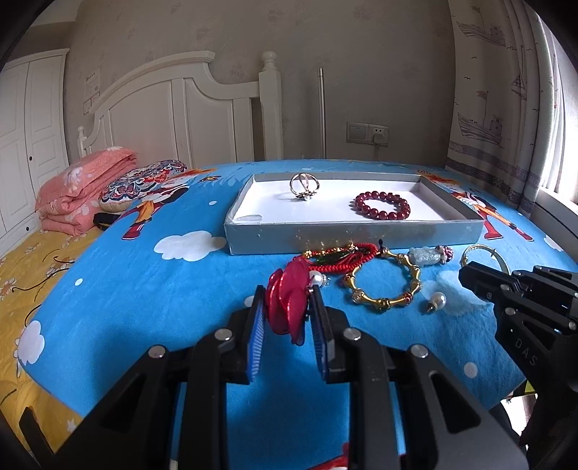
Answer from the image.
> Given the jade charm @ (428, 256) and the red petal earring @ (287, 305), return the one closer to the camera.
red petal earring
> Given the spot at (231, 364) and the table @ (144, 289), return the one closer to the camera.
spot at (231, 364)
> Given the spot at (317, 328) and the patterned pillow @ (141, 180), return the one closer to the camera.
spot at (317, 328)
